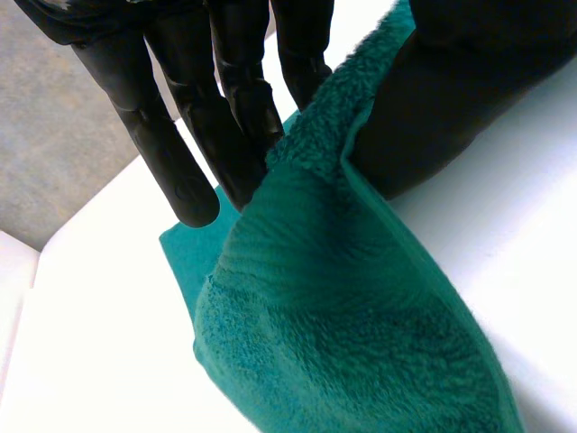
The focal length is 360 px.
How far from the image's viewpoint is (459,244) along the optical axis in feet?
0.664

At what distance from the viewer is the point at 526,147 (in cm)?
21.6

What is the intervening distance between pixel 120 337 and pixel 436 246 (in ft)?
0.941

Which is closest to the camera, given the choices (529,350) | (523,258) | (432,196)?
(529,350)

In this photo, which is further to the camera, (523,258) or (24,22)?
(24,22)

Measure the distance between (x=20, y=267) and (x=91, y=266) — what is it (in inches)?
8.75

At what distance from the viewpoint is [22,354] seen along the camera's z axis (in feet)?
1.366

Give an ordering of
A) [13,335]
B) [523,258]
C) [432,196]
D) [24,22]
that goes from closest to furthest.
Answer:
[523,258] < [432,196] < [13,335] < [24,22]

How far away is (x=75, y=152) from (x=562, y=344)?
74.2 cm

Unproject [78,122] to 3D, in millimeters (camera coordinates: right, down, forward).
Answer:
(-382, -177, 638)

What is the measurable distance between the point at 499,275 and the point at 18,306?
0.609 meters

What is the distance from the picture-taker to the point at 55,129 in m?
0.626

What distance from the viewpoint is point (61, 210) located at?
2.238 feet

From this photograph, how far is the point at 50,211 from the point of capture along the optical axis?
674 mm

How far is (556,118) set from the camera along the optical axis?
217 mm

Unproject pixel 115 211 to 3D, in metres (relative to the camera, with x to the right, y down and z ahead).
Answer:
(-0.274, -0.013, 0.557)

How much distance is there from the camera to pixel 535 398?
0.484 feet

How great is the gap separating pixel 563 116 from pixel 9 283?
0.696 meters

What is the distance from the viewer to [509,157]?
0.218 m

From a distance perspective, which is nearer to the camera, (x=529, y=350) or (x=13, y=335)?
(x=529, y=350)

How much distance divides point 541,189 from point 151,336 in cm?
30.3

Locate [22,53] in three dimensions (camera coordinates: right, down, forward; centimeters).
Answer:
(-42.9, -26.7, 56.6)

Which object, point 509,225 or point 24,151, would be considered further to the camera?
point 24,151
